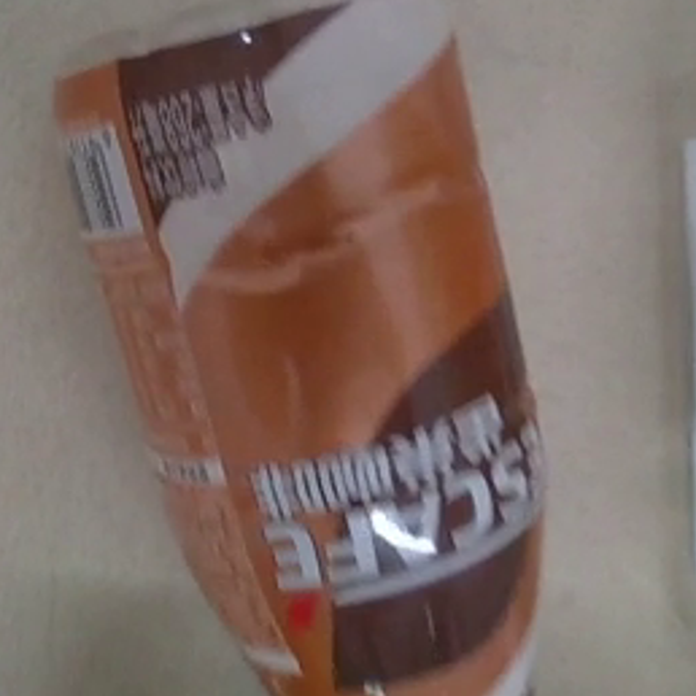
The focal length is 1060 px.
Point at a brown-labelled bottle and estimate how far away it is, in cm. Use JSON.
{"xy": [341, 503], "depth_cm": 13.3}
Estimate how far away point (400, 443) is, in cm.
13.3
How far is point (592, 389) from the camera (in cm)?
21.0
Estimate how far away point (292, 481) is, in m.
0.133
